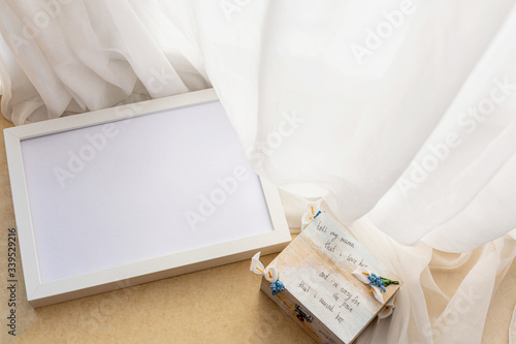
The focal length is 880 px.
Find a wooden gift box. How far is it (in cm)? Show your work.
Location: (328, 282)
Endpoints: (301, 232), (357, 335)
Size in the image = √((357 - 301)² + (335 - 232)²) = 117 px
Real size ≈ 13.5 cm
Depth = focal length · real size / size in the image = 880 · 13.5 / 117 = 101.5 cm
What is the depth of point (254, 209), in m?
1.085
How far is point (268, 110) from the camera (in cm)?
92.0
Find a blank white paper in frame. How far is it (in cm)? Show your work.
Location: (138, 190)
Endpoints: (17, 213), (252, 172)
Size in the image = √((252 - 17)² + (213 - 172)²) = 239 px
Real size ≈ 29.3 cm
Depth = focal length · real size / size in the image = 880 · 29.3 / 239 = 107.9 cm
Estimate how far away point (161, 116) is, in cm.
112.3
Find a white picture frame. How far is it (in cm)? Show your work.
Location: (122, 271)
Endpoints: (12, 198), (287, 225)
Size in the image = √((287 - 12)² + (225 - 198)²) = 276 px
Real size ≈ 33.2 cm
Depth = focal length · real size / size in the image = 880 · 33.2 / 276 = 105.9 cm
